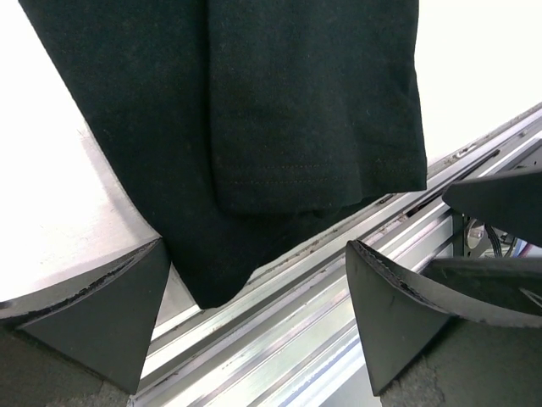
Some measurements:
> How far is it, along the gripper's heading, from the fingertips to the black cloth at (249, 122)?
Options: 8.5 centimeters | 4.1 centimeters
4.1 centimeters
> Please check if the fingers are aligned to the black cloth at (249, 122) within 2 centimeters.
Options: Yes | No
No
